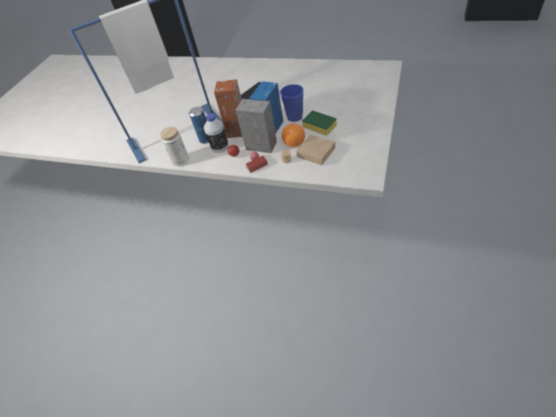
Looking through the camera, the point at (278, 123) is about one hundred forty-four centimetres away.
Looking through the camera, the point at (274, 98) is about one hundred thirty-six centimetres away.
A straight line from the cup at (293, 103) to the bottle at (215, 134) would be thirty centimetres long.
The camera is separated from the point at (164, 16) by two hundred thirty-nine centimetres.
The box at (228, 105) lies at a distance from the jar at (175, 146) of about twenty-three centimetres.
The box at (228, 105) sits one hundred thirty-five centimetres from the camera.
Of the point at (59, 182) and the jar at (175, 146), the one farther from the camera is the point at (59, 182).
